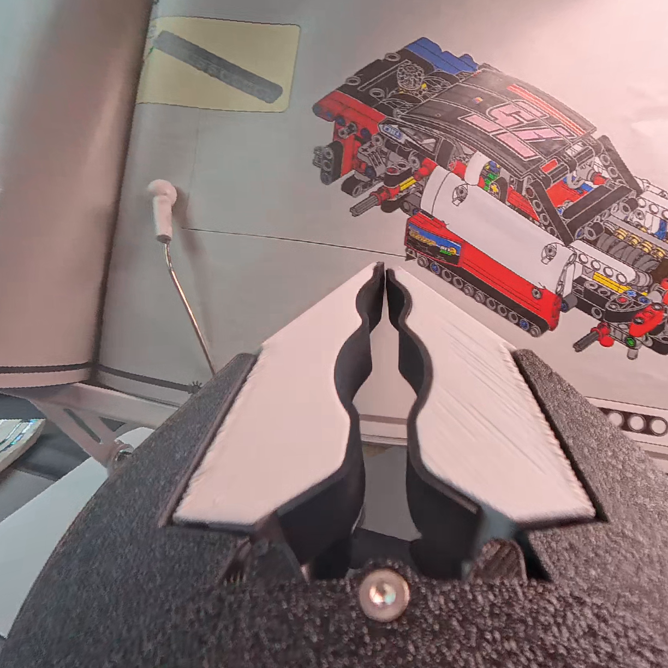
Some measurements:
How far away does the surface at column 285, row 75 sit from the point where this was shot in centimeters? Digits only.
16.0
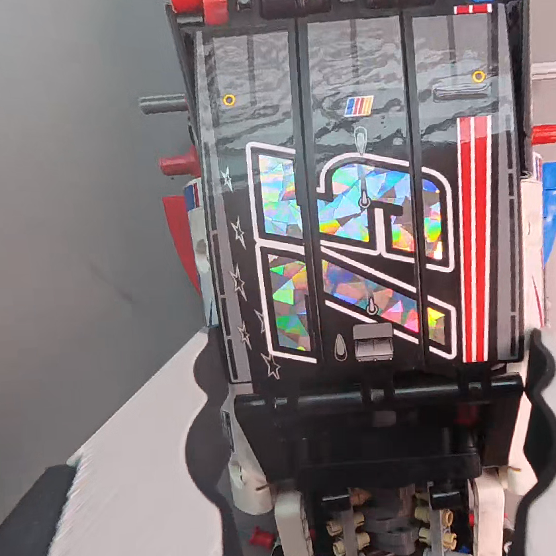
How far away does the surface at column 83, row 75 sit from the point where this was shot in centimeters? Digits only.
21.2
